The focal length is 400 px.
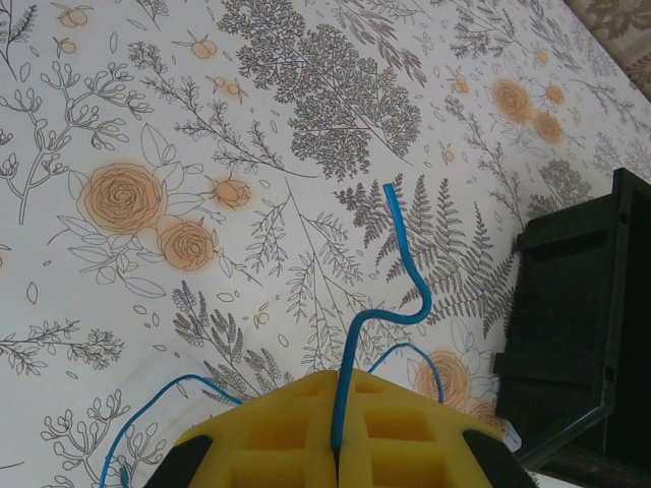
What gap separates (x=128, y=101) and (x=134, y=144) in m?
0.026

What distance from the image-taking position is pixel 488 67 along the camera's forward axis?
0.329 m

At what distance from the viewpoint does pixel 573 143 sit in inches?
13.63

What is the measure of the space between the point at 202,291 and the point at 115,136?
0.096 m

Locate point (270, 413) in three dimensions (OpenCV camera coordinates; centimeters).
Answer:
(-1.1, 3.1, 7.2)

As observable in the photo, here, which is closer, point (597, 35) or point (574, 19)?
point (574, 19)

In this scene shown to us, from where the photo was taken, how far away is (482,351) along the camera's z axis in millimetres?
265

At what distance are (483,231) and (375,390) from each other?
23.6 cm

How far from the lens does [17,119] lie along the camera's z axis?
19.7 centimetres

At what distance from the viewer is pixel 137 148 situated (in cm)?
21.5

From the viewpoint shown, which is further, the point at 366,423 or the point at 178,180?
the point at 178,180

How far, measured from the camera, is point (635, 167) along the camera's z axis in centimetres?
37.2

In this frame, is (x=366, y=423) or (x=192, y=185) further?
(x=192, y=185)

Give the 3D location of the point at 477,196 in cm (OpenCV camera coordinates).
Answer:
(11.0, -3.6, 29.3)

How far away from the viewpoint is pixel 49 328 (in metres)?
0.183

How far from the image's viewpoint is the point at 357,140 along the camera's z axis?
0.875 ft

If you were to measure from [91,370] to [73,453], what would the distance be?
3.6 centimetres
